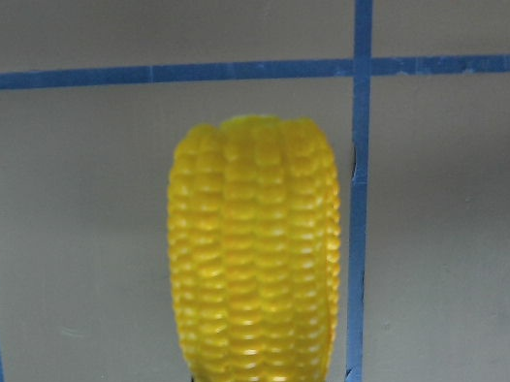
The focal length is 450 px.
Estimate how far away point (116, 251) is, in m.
0.281
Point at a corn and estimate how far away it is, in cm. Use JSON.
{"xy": [254, 203], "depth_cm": 11.8}
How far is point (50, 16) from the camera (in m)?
0.256
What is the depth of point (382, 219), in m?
0.272
